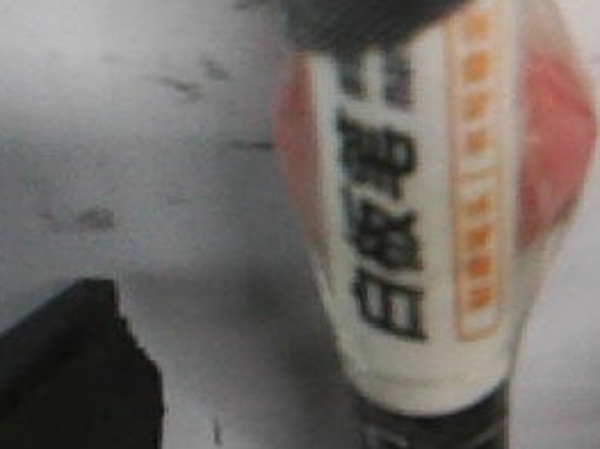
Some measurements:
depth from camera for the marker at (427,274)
9.0 cm

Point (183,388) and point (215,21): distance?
5.1 cm

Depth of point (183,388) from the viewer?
13.9 cm

